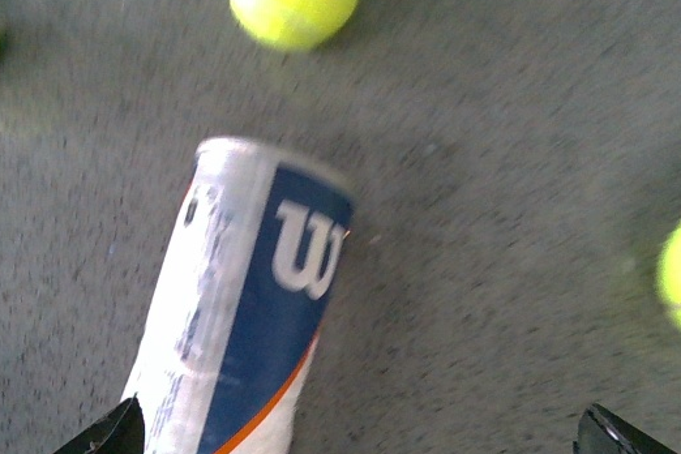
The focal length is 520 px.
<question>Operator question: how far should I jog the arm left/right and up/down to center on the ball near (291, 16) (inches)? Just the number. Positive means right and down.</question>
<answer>(-0.7, -2.5)</answer>
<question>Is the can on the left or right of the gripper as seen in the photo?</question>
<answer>left</answer>
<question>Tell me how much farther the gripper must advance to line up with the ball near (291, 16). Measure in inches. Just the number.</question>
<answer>8.0</answer>
